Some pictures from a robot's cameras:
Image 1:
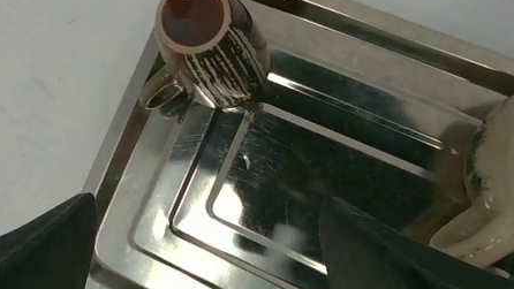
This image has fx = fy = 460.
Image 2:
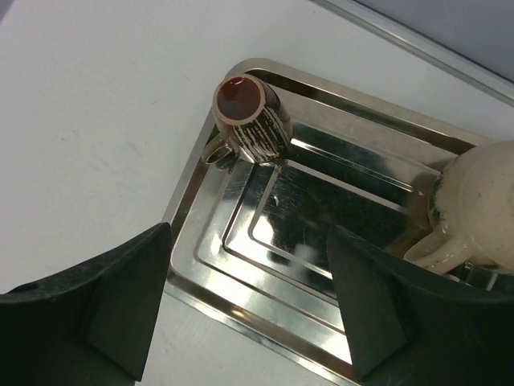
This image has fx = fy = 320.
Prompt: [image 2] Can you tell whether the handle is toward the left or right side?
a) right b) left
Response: a

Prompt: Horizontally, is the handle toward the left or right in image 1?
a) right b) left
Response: a

